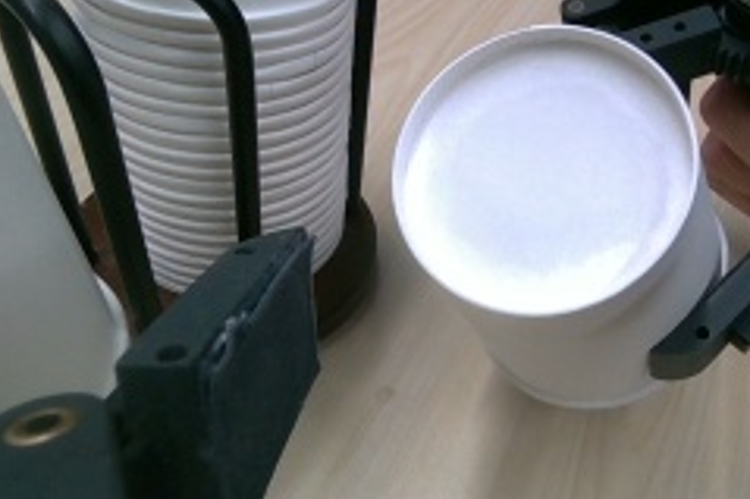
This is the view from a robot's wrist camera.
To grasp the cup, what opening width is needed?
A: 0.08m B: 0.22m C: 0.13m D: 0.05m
D: 0.05m
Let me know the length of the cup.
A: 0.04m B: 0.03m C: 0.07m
C: 0.07m
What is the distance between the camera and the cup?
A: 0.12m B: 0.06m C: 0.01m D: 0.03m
A: 0.12m
